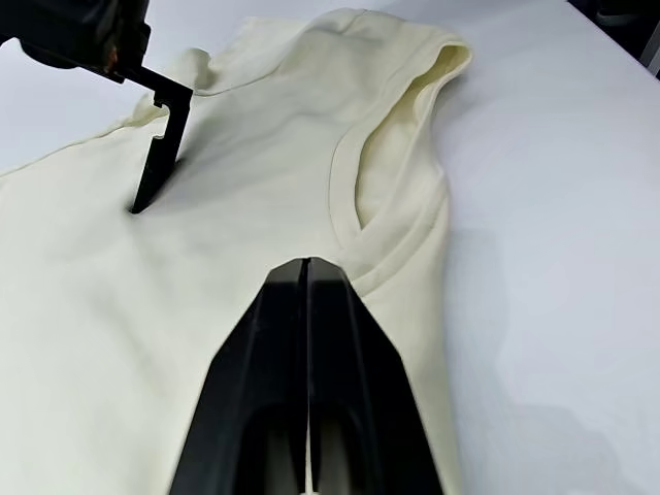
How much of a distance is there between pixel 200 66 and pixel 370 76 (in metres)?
0.174

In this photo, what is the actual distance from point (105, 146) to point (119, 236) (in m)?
0.127

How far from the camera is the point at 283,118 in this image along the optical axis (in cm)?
23.2

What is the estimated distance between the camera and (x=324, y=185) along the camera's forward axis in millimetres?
185

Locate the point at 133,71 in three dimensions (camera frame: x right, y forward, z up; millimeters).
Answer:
(-124, 197, 120)

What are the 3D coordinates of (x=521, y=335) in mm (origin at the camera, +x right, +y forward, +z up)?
(73, 119, -29)

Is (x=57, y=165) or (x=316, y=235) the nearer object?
(x=316, y=235)

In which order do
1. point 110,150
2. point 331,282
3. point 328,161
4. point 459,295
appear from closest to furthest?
point 331,282
point 459,295
point 328,161
point 110,150

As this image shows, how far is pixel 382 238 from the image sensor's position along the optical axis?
14.3 centimetres

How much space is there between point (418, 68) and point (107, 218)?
23.7 cm

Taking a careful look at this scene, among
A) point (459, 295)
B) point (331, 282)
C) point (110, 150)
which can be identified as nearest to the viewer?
point (331, 282)

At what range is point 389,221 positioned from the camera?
148 mm

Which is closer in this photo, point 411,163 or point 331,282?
point 331,282

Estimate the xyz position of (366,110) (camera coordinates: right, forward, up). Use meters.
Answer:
(0.025, 0.208, 0.100)

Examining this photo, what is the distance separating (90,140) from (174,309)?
241 mm

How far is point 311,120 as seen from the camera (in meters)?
0.222

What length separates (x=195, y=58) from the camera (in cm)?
29.9

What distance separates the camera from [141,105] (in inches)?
11.18

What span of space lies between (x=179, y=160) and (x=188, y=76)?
0.106 meters

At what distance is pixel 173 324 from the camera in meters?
0.160

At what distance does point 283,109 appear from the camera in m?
0.236

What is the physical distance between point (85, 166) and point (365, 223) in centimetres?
26.7

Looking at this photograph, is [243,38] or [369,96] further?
[243,38]
